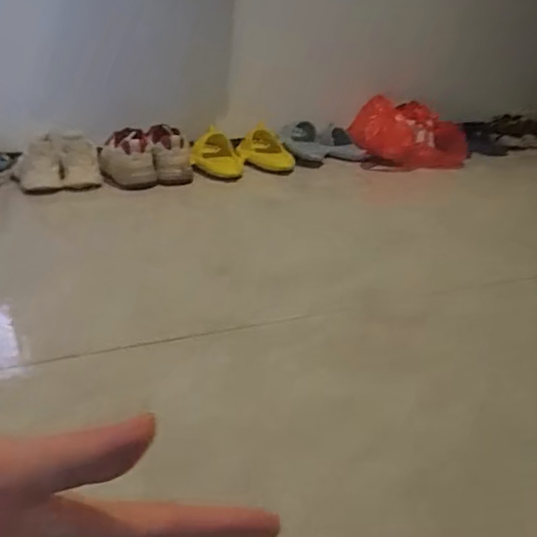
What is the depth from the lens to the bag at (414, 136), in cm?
150.8
